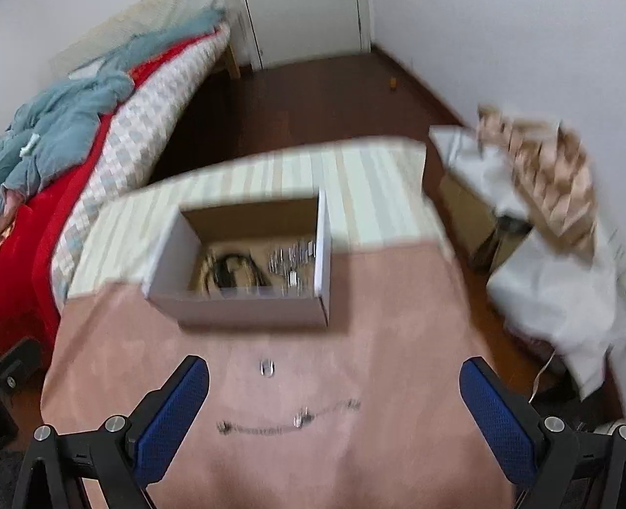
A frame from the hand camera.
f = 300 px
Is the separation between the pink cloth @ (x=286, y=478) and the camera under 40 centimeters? Yep.
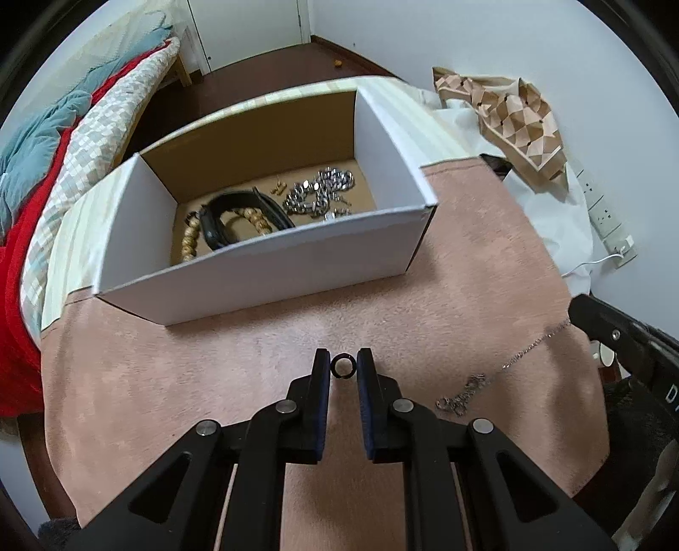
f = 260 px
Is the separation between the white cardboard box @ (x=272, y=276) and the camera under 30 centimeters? Yep.
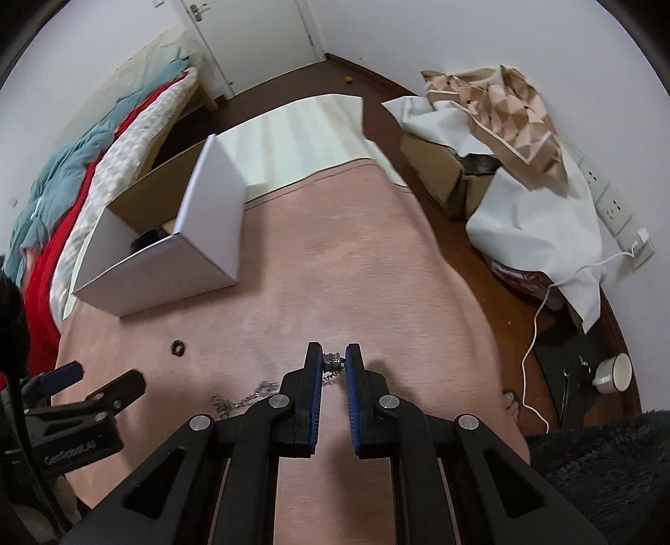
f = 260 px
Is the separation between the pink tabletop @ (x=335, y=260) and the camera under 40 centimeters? Yep.
